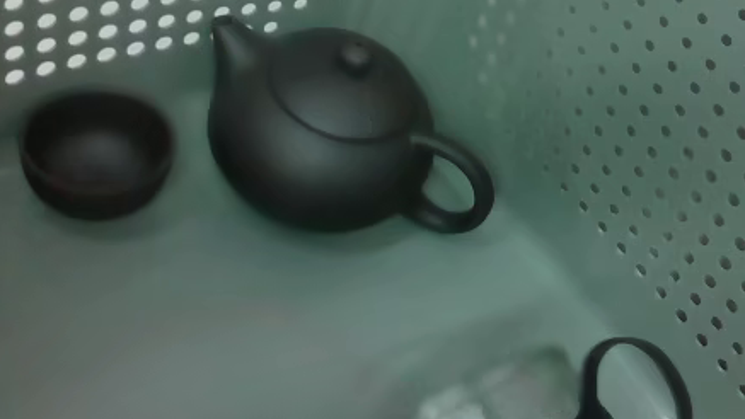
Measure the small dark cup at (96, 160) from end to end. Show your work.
Real size ≈ 4.6 cm
Edge pixels: (96, 91), (96, 220)
Size in the image = 220 − 91 = 129 px
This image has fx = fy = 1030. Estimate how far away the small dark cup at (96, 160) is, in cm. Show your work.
Distance from the camera = focal length × real size ÷ size in the image = 1030 × 4.6 ÷ 129 = 36.7 cm
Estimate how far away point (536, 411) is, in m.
0.35
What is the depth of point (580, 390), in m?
0.36
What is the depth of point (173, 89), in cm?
38.5
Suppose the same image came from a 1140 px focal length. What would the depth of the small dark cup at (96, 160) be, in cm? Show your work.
Distance from the camera = focal length × real size ÷ size in the image = 1140 × 4.6 ÷ 129 = 40.7 cm
